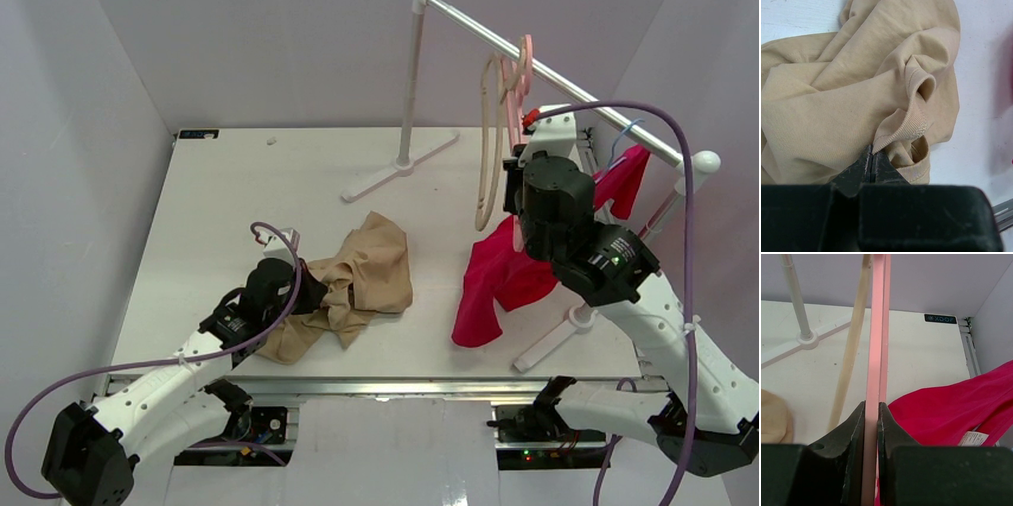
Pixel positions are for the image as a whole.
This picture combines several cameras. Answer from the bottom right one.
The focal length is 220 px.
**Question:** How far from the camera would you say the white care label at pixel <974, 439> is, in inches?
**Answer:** 10.1 inches

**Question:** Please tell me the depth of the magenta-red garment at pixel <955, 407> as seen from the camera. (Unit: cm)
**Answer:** 37.2 centimetres

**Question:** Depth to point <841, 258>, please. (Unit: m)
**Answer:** 0.579 metres

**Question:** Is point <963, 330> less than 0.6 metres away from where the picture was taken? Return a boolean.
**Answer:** False

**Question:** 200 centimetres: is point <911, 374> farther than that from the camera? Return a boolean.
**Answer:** False

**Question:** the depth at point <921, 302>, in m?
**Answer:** 0.710 metres

